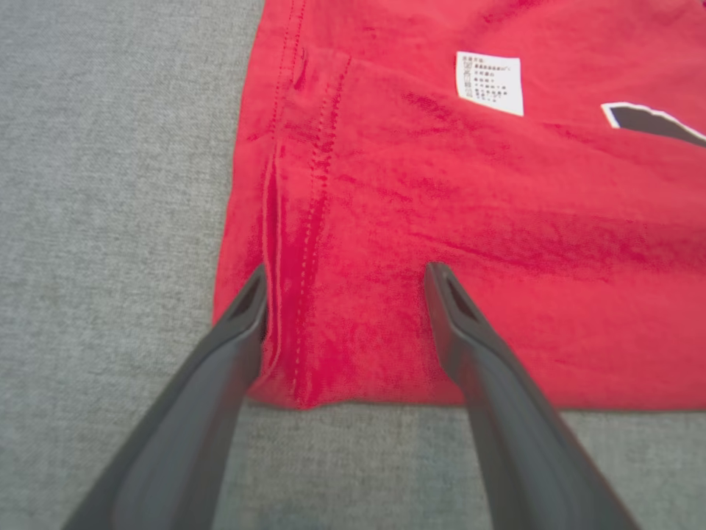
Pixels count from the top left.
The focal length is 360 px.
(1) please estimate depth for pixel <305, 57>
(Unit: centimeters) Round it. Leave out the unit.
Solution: 13
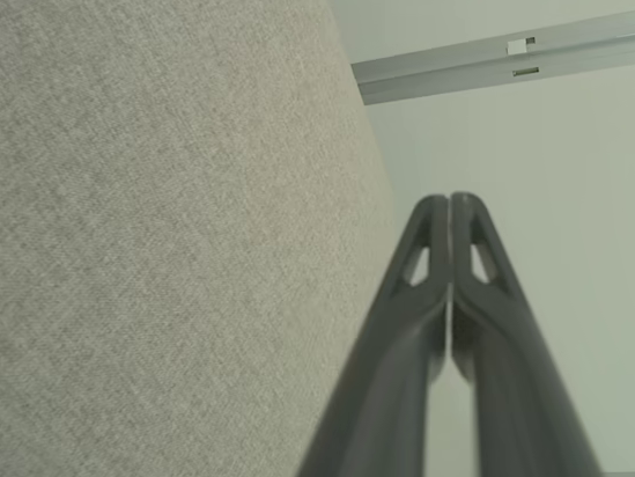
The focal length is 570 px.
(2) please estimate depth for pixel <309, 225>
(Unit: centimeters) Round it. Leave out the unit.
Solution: 32
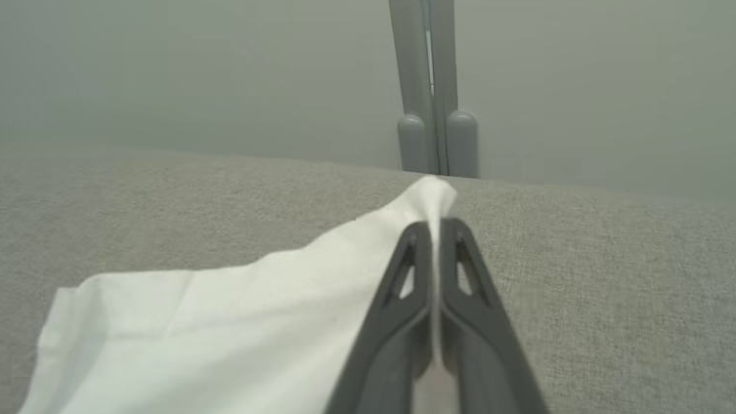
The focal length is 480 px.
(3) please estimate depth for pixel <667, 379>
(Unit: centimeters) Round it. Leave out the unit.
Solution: 19
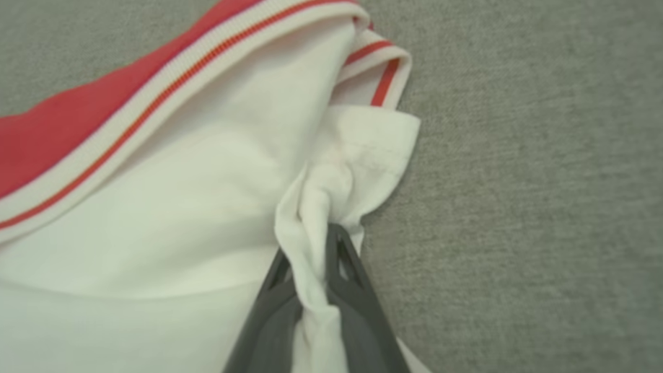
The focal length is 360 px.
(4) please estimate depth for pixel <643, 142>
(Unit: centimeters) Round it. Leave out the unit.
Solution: 9
